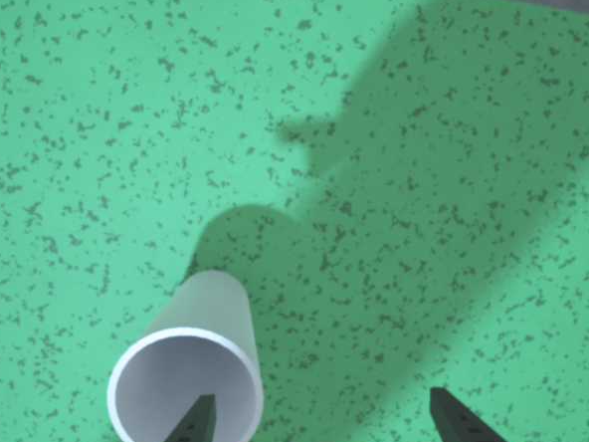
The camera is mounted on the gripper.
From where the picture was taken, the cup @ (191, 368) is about 30 cm away.
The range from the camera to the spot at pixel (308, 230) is 33 cm.
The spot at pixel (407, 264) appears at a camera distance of 33 cm.
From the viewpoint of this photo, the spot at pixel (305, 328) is 34 cm away.
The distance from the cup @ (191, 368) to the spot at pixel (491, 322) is 19 cm.
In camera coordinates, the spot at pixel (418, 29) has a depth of 31 cm.
